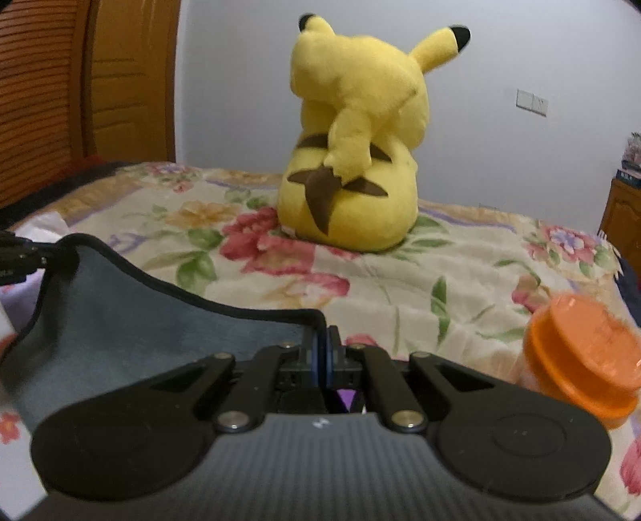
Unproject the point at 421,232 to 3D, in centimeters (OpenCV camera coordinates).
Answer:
(18.7, -5.9, 54.3)

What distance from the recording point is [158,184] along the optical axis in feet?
2.154

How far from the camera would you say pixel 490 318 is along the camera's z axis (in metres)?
0.336

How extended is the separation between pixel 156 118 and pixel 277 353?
73.20 inches

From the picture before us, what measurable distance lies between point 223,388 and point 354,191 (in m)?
0.373

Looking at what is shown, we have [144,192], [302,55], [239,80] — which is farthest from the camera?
[239,80]

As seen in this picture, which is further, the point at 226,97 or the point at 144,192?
the point at 226,97

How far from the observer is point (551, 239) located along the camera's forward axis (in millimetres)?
557

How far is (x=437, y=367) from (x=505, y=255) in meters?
0.510

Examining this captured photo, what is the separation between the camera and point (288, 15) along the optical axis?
3.627ft

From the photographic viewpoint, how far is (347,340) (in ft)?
0.980

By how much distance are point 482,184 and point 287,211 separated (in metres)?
1.183

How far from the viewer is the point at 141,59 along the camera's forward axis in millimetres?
1109

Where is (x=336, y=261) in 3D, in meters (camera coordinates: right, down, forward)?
(0.020, -0.003, 0.425)

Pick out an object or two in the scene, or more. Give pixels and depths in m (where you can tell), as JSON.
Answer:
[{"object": "wooden door", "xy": [120, 80], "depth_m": 1.050}, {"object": "grey cloth", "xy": [140, 312], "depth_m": 0.189}, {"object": "orange lidded cup", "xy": [585, 352]}]

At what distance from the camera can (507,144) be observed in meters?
1.120

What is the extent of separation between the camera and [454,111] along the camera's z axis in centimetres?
114.1

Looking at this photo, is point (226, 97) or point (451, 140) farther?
point (226, 97)
